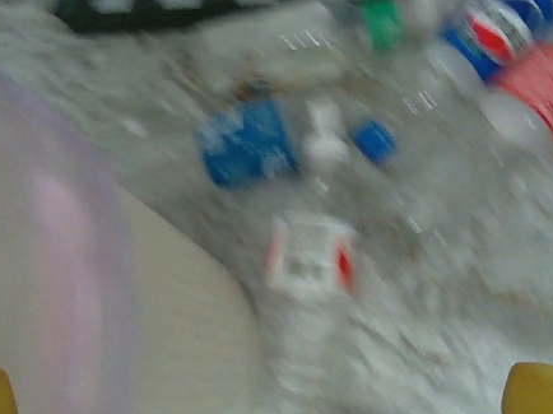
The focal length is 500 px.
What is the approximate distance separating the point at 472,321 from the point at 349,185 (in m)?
0.141

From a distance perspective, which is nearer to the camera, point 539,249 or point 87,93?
point 539,249

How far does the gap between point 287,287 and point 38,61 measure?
0.427 metres

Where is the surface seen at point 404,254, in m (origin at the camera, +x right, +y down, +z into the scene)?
(0.099, 0.037, 0.392)

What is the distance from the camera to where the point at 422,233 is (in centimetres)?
39.3

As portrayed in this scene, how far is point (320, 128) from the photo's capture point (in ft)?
1.300

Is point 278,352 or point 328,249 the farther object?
point 278,352

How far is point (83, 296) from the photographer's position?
0.171 m

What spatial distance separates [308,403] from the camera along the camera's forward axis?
1.233 ft

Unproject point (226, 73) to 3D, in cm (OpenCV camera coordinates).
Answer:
(-4.3, -11.5, 42.4)

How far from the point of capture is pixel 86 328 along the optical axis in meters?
0.169

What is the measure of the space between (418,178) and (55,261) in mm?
312

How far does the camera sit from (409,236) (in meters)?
0.395

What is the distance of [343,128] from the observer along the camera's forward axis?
0.438 meters

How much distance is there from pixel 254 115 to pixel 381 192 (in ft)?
0.399

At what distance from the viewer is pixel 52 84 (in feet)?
1.808

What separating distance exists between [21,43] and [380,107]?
1.453 ft

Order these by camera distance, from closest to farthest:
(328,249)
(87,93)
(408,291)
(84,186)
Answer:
(84,186), (328,249), (408,291), (87,93)

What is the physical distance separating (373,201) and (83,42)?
0.383 meters

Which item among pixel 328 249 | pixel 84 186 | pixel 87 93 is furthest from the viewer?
pixel 87 93

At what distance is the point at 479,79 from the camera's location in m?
0.373

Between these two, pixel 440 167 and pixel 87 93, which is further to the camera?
pixel 87 93

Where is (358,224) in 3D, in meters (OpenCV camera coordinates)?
(0.067, 0.015, 0.409)
